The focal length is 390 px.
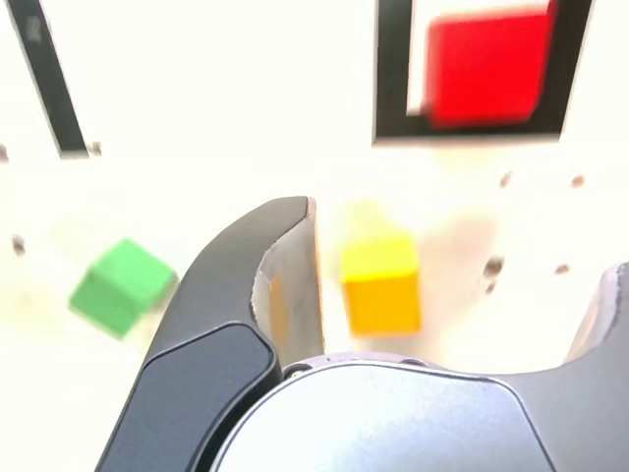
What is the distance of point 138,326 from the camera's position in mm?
288

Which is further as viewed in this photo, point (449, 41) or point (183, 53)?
point (183, 53)

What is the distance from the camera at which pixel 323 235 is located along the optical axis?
23.8 centimetres

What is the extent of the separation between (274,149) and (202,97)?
0.048m

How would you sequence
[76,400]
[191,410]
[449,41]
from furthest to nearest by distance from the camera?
1. [76,400]
2. [449,41]
3. [191,410]

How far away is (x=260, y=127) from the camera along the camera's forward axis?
21.2 cm

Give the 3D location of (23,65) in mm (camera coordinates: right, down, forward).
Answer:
(-160, -95, 211)

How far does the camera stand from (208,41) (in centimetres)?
19.6

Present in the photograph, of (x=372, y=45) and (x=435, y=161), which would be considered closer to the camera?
(x=372, y=45)

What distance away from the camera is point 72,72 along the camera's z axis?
0.689 ft

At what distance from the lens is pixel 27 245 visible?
265mm

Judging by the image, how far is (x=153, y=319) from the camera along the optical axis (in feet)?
0.924

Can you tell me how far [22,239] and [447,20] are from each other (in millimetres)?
292

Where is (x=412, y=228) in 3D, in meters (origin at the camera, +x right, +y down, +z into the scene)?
(0.060, -0.005, 0.229)

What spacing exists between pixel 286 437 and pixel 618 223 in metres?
0.242

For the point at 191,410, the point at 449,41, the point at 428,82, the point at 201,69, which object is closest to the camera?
the point at 191,410

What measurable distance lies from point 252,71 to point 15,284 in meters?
0.240

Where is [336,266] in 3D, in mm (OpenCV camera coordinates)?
(16, 20, 246)

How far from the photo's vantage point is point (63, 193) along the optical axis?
0.244 m

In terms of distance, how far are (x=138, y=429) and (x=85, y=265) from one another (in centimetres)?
24.5

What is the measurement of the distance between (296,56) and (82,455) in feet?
1.349

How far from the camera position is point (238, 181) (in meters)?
0.228

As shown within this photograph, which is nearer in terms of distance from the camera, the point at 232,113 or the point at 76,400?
the point at 232,113
